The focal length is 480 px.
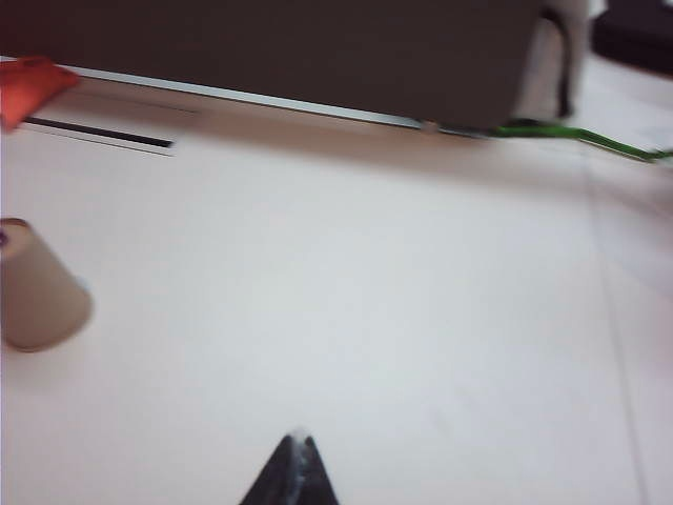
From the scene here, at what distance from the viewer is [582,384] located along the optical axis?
392mm

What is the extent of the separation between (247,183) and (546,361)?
1.218 ft

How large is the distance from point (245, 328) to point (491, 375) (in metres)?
0.213

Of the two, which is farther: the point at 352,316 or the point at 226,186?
the point at 226,186

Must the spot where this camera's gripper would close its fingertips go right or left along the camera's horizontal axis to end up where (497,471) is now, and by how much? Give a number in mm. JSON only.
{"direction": "right", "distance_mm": 119}

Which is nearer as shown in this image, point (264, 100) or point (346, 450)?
point (346, 450)

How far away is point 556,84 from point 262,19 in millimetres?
388

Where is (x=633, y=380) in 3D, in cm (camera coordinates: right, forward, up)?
(24.0, 39.6, -10.7)

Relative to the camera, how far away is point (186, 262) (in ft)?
1.562

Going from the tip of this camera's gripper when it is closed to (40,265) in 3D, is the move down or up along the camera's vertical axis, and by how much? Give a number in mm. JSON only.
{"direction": "up", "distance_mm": 26}

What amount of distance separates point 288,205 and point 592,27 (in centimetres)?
68.8

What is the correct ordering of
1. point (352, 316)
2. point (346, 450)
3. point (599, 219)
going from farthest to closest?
1. point (599, 219)
2. point (352, 316)
3. point (346, 450)

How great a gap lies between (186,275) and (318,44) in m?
0.335

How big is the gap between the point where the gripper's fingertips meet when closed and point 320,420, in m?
0.284

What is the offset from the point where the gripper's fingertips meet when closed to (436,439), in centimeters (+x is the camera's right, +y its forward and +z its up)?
(7.9, 26.1, -10.3)

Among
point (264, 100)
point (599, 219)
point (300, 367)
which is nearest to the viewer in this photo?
point (300, 367)

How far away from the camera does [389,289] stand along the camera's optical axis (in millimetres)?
458

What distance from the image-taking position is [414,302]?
447mm

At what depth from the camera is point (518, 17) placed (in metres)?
0.523

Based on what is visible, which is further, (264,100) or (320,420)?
(264,100)

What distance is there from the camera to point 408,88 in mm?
612

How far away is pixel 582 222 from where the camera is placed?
53.4 centimetres

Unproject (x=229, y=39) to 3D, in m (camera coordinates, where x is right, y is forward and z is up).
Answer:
(-0.147, 0.626, 0.276)

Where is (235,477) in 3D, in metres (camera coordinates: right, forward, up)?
(-0.075, 0.334, -0.157)

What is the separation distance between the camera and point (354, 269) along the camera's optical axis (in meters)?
0.475

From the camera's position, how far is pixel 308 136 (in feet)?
2.120

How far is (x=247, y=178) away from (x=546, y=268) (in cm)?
34.9
